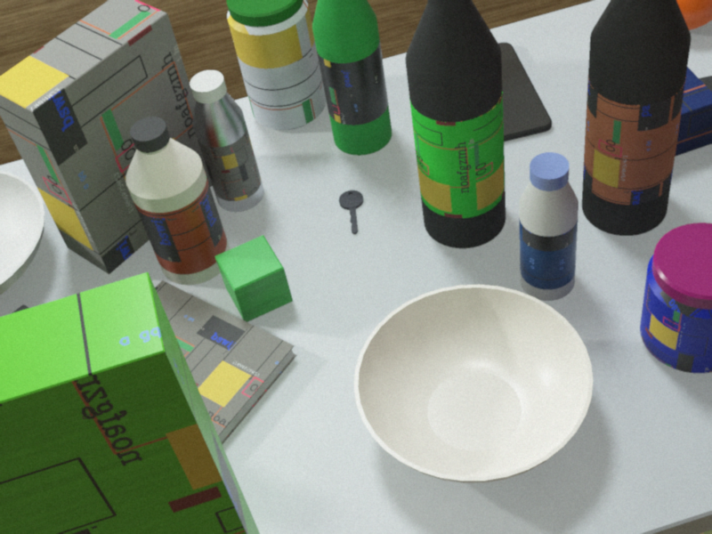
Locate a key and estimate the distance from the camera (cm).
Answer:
(351, 205), 97.8 cm

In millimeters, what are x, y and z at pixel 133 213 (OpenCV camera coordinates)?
(-206, -50, 953)

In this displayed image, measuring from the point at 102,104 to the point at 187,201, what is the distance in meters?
0.108

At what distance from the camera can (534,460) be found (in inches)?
29.37

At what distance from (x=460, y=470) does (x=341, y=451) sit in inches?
3.86

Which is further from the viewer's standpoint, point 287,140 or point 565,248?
point 287,140

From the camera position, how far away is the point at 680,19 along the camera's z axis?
772mm

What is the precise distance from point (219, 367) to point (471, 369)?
0.209 meters

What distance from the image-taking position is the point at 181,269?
92.4 centimetres

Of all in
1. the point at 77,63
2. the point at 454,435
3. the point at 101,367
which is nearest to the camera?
the point at 101,367

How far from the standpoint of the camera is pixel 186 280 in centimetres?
93.7

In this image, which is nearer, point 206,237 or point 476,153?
point 476,153

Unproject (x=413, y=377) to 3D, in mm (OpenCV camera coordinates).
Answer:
(46, 89, 829)

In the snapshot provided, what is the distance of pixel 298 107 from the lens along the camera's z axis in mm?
1040

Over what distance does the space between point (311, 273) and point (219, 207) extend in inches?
5.28

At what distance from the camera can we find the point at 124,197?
0.934m

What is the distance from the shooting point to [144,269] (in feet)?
3.155

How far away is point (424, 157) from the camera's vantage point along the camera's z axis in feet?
2.830
